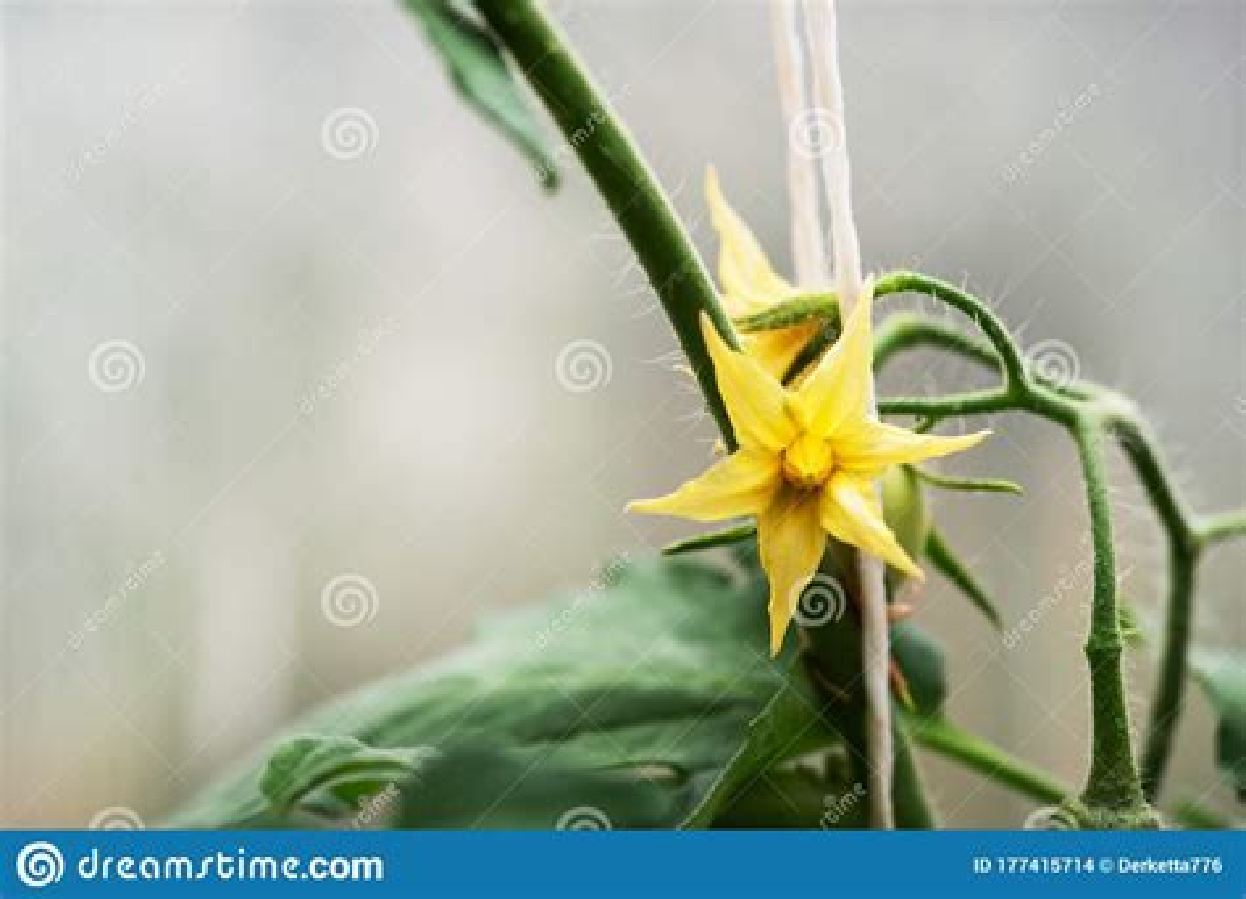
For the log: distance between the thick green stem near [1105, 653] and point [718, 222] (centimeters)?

Looks like 5.0 centimeters.

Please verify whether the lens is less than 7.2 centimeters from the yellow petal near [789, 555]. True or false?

False

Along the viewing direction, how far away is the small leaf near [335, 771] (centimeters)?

That's 18.1 centimeters.

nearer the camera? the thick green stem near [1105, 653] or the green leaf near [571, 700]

I'd say the thick green stem.

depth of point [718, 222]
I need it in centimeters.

About 19.7 centimeters from the camera.

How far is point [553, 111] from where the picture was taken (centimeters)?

About 17.1 centimeters.

